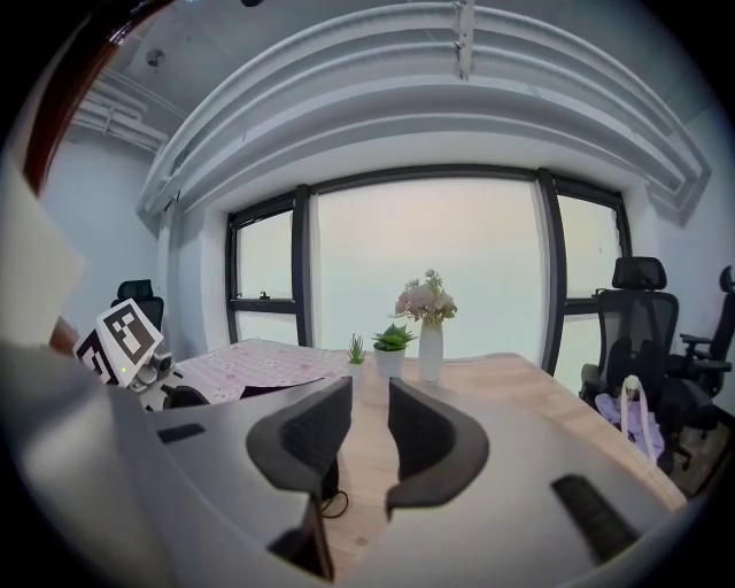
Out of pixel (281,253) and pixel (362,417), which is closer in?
Pixel (362,417).
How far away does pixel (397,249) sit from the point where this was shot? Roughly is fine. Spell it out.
One hundred nine centimetres.
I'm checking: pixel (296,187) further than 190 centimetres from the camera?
Nope.
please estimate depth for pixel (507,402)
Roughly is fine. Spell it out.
Thirty-three centimetres.
